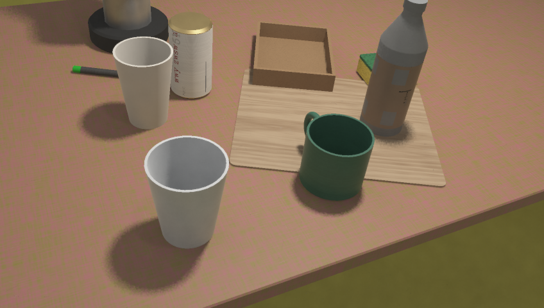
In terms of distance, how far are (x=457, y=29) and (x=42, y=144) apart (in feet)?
2.801

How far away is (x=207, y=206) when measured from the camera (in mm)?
567

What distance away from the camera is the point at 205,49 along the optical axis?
0.789 metres

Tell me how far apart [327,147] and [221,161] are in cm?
20.4

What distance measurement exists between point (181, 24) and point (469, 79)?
537mm

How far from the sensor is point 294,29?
3.253 ft

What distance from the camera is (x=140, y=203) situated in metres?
0.662

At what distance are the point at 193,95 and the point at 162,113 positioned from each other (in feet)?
0.266

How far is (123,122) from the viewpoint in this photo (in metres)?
0.779

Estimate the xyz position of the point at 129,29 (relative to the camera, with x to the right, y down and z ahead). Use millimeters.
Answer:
(-249, -218, 917)

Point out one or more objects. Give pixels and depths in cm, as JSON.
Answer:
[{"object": "cup", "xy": [187, 172], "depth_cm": 62.7}, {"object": "can", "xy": [191, 54], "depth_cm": 78.2}, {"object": "tray", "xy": [294, 56], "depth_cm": 95.9}]

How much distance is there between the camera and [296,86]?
0.882m

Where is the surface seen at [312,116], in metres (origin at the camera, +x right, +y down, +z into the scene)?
(0.055, -0.052, 0.721)

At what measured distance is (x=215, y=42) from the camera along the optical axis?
983 mm

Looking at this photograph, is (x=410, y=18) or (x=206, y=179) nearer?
(x=206, y=179)

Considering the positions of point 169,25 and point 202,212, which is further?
point 169,25

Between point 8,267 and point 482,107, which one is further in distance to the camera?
point 482,107

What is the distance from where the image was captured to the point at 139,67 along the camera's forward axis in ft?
2.259
